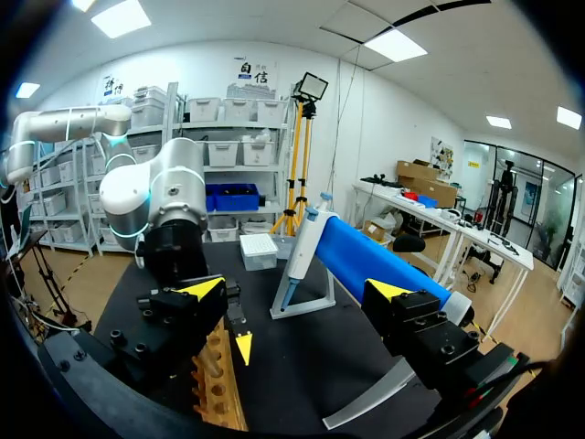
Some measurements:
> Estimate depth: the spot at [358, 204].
around 2.79 m
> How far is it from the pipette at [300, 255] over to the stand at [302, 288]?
around 0.26 m
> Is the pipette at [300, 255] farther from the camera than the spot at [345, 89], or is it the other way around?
the spot at [345, 89]
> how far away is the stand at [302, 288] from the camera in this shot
around 0.51 m
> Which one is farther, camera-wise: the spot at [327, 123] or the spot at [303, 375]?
the spot at [327, 123]
